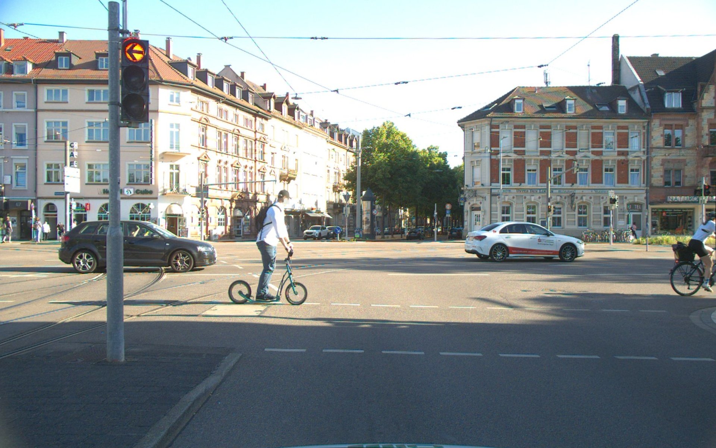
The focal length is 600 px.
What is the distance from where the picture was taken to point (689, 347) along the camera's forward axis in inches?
301

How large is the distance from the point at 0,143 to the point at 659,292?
216 feet

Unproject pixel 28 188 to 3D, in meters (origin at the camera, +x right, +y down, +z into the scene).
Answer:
(-31.71, -2.90, 56.94)

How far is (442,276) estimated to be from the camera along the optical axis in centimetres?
1629

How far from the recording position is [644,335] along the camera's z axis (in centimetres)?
835

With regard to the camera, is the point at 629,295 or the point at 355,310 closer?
the point at 355,310

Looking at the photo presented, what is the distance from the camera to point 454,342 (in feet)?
25.0

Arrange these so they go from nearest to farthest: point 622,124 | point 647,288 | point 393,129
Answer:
point 647,288, point 622,124, point 393,129

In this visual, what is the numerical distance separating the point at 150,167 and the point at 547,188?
120 ft

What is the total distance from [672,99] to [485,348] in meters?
59.8

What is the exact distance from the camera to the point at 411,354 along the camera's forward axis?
272 inches

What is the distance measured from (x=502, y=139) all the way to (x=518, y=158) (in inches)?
92.2

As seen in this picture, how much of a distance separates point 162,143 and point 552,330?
177 feet

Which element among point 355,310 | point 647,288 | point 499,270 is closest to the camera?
point 355,310

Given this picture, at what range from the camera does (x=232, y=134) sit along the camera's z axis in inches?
2667

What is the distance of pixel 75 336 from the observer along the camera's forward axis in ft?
24.6

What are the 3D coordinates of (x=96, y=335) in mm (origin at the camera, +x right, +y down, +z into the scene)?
(-3365, 1376, 7559)

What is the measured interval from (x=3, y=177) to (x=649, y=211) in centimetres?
6165

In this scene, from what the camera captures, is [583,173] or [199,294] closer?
[199,294]

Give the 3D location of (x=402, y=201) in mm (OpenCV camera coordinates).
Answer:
(5128, -2359, 79817)

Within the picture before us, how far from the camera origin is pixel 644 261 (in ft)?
72.9

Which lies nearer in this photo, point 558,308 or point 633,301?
point 558,308

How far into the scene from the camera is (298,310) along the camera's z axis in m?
9.88
